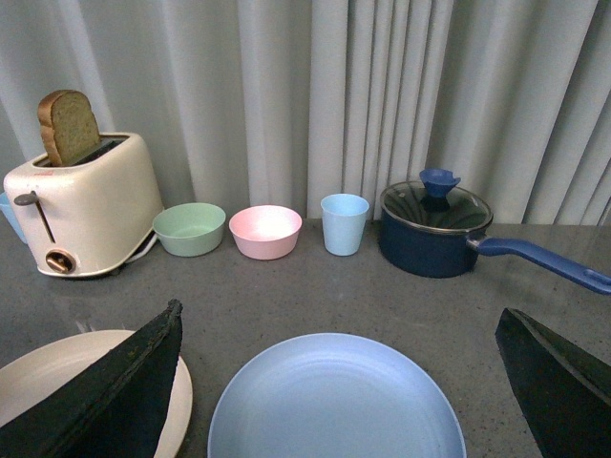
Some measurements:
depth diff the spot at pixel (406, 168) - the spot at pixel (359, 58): 9.2 centimetres
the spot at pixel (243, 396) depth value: 36.9 centimetres
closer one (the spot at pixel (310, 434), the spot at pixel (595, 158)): the spot at pixel (310, 434)
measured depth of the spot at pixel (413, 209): 56.4 centimetres
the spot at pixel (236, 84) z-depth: 62.3 centimetres
